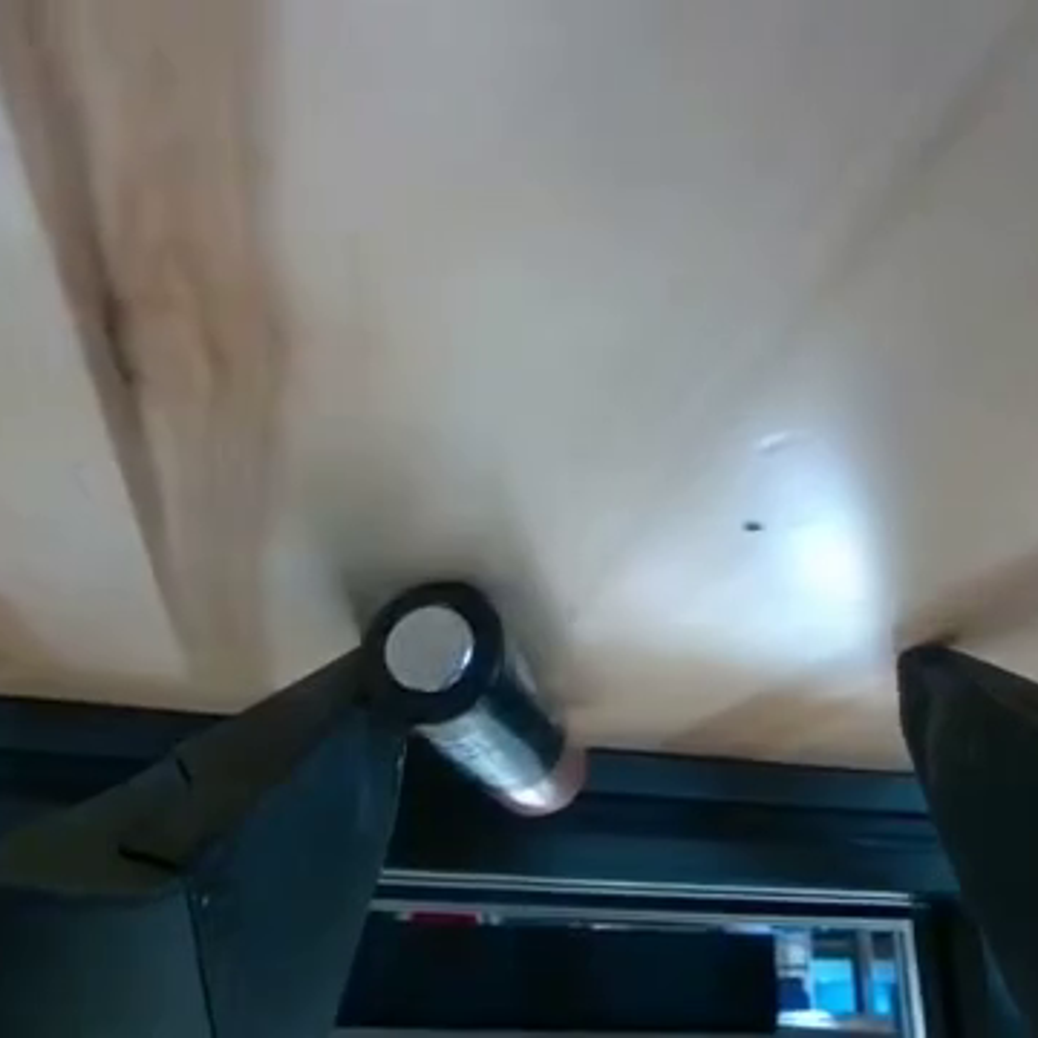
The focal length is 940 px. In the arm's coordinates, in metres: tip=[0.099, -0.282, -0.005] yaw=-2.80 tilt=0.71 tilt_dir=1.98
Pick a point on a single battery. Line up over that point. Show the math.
Single battery: at (468, 693)
Spot straight below the gripper: (657, 630)
Error right in the image ≈ -0.022 m
Error up in the image ≈ 0.014 m, after correcting for the viewing angle (in raw pixels, the point is below the landing spot)
Image right, in the arm's axes = (cos(yaw), sin(yaw)) = (cos(-2.80), sin(-2.80)) = (-0.942, -0.335)
Image up, in the arm's axes = (-sin(yaw), cos(yaw)) = (0.335, -0.942)
Move = error right * image right + error up * image up = -0.022 * (-0.942, -0.335) + 0.014 * (0.335, -0.942) = (0.025, -0.006) m
New position = tip + move = (0.099, -0.282) + (0.025, -0.006) = (0.124, -0.288) m
Length of the move = sqrt(0.025^2 + (-0.006)^2) = 0.026 m
Lined up already (within 0.02 m)? 0.026 >= 0.02, so no
